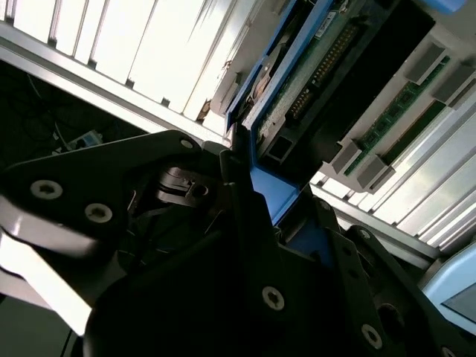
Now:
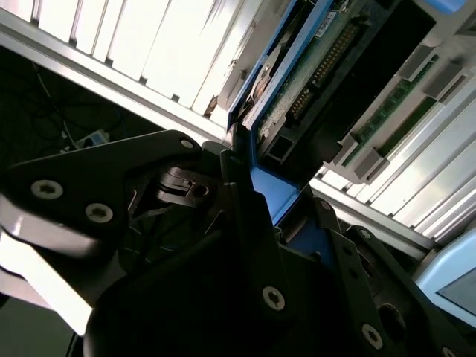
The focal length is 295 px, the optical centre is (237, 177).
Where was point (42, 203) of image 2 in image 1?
on the gripper
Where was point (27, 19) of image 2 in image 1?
[1, 18]
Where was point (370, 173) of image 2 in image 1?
[374, 182]
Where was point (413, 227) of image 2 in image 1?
[418, 236]
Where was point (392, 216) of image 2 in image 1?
[395, 224]
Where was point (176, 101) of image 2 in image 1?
[166, 106]
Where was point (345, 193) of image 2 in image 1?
[346, 201]
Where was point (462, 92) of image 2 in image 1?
[472, 95]
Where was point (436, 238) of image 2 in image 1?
[441, 247]
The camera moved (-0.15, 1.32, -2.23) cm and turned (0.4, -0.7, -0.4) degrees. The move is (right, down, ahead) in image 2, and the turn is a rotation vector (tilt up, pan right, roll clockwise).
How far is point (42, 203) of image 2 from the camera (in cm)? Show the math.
Same point in image 1: it moves with the camera, so can't triangulate
Estimated depth ~ 6.3 cm
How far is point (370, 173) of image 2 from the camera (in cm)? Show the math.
Same point in image 1: (374, 182)
Lens distortion: small
Corrected for the turn = (374, 182) rotated by (-0.4, 0.7, 0.4) degrees = (378, 185)
Shift in y = 185 - 173 = 12 px
Pixels from centre = 185 - 177 = 8 px
Depth = (focal length * move down - pixels from centre * move ahead) / shift = (295 * 1.32 - 8 * (-2.23)) / 12 = (389.4 - (-17.84)) / 12 = 407.24 / 12 = 33.9 cm
